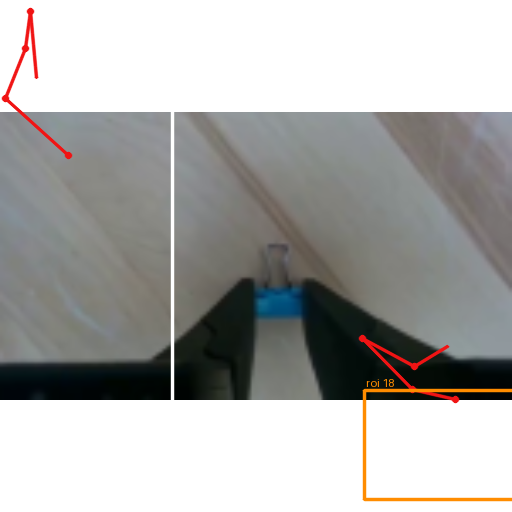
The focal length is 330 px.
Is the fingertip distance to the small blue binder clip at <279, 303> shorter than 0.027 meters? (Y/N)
Y
